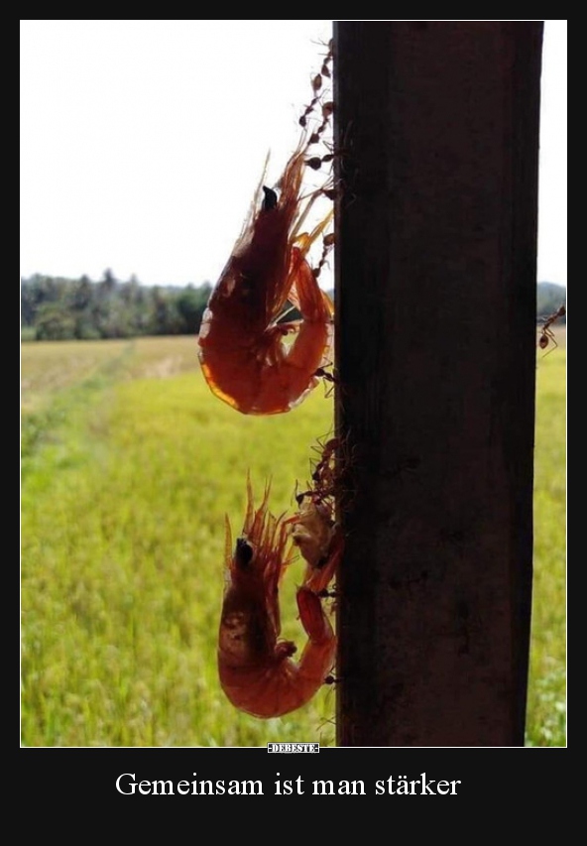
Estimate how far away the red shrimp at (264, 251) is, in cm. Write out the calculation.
Edge pixels: (330, 43), (330, 382)
Actual size ≈ 8.1 cm
Apparent size = 382 - 43 = 339 px
Focal length ≈ 840 px
Distance = focal length × actual size / apparent size = 840 × 8.1 / 339 = 20.1 cm
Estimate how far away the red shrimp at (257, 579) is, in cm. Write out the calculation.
Edge pixels: (269, 485), (269, 718)
Actual size ≈ 5.6 cm
Apparent size = 718 - 485 = 233 px
Distance = focal length × actual size / apparent size = 840 × 5.6 / 233 = 20.2 cm
